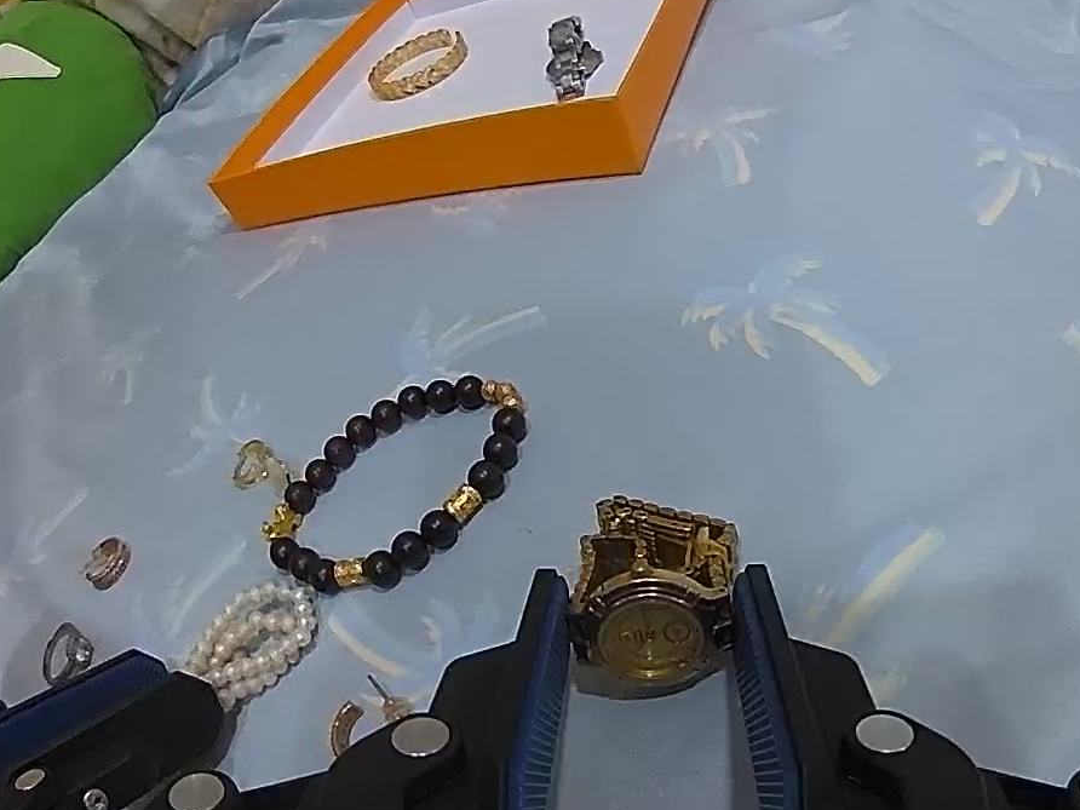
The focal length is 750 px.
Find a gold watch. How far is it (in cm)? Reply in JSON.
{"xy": [658, 570], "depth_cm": 11.9}
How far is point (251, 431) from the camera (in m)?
0.206
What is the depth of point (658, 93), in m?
0.256
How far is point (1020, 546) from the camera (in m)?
0.126
